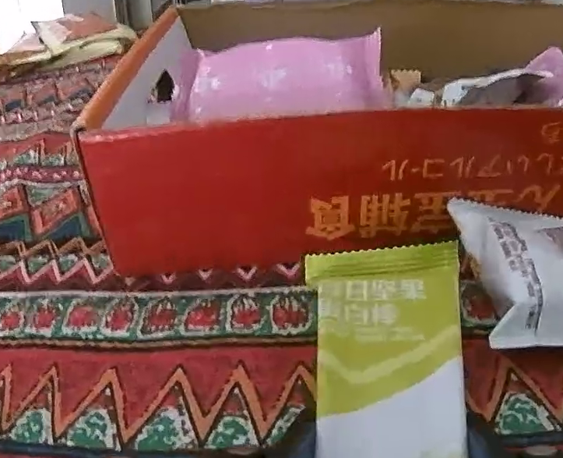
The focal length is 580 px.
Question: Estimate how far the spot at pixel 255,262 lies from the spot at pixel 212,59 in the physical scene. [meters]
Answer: 0.092 m.

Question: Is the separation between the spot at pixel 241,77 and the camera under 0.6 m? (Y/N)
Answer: Y.

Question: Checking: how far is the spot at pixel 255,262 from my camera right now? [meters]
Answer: 0.249 m.

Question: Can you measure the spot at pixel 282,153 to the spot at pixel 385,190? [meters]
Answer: 0.044 m.

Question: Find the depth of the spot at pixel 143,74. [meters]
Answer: 0.302 m.

